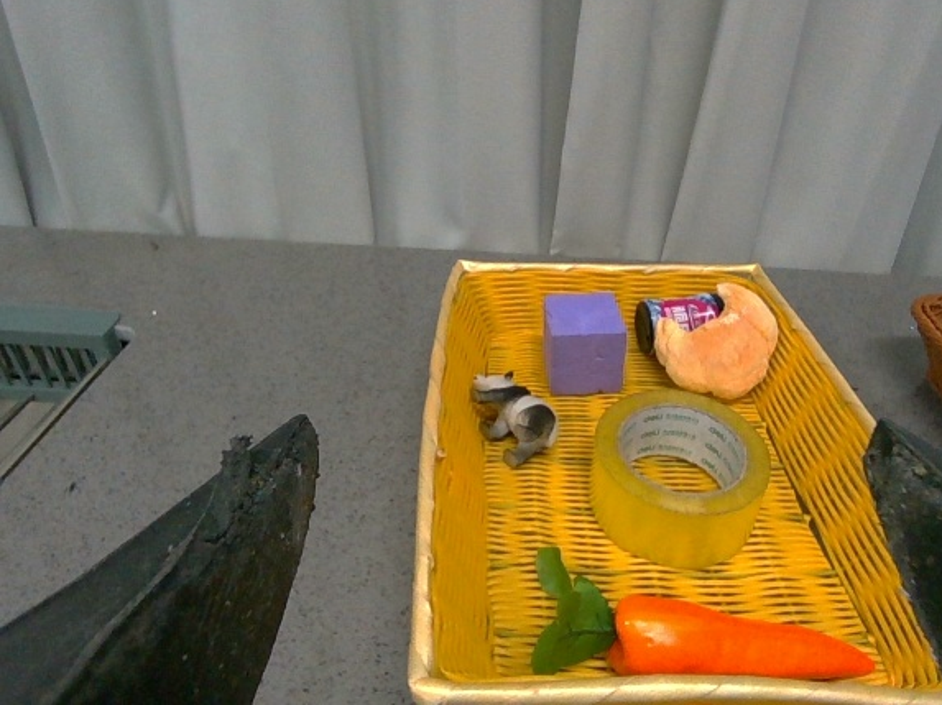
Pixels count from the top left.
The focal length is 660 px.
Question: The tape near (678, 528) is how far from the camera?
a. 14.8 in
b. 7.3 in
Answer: a

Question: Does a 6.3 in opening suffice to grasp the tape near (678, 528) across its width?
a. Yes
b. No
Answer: a

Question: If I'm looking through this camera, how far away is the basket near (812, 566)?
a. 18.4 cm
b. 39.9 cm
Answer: b

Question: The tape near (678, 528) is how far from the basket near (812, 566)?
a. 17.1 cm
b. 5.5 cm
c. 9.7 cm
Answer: c

